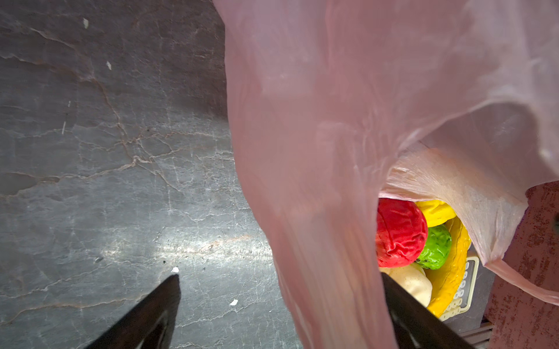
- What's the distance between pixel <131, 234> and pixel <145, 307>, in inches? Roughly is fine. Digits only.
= 6
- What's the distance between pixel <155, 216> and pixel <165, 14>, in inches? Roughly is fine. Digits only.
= 7
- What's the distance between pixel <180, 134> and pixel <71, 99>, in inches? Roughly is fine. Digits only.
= 3
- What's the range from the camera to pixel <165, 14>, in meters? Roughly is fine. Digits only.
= 0.17
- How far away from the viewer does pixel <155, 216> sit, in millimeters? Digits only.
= 189
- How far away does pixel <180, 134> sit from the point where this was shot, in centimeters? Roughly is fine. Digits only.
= 19
